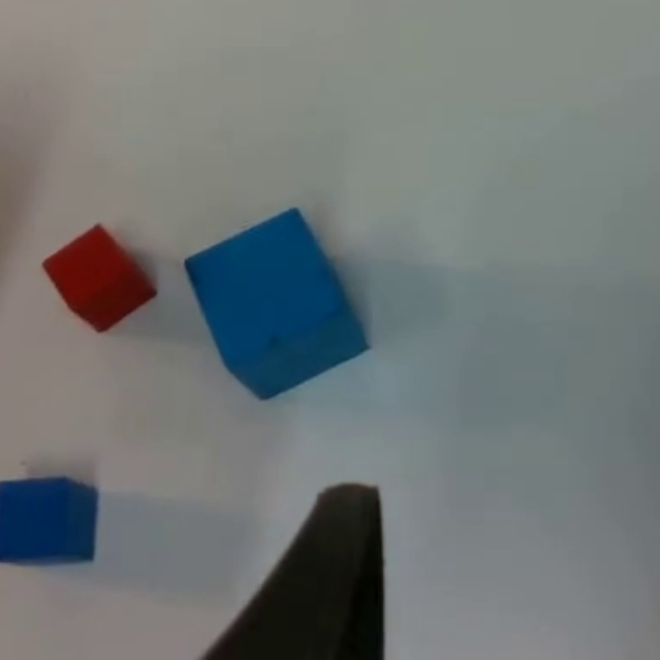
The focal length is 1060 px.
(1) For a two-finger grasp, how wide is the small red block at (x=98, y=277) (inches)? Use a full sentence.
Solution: A gripper closing on the small red block at (x=98, y=277) needs an opening of about 1.3in.
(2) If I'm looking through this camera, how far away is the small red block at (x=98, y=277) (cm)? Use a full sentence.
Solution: The depth of the small red block at (x=98, y=277) is 43.6cm.
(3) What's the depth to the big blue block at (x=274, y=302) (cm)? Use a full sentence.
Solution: The big blue block at (x=274, y=302) appears at a camera distance of 39.9cm.
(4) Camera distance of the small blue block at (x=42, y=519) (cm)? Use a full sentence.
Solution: The range from the camera to the small blue block at (x=42, y=519) is 39.9cm.
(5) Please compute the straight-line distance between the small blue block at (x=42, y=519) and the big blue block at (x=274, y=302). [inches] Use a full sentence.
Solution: The distance separating the small blue block at (x=42, y=519) and the big blue block at (x=274, y=302) is roughly 4.7in.
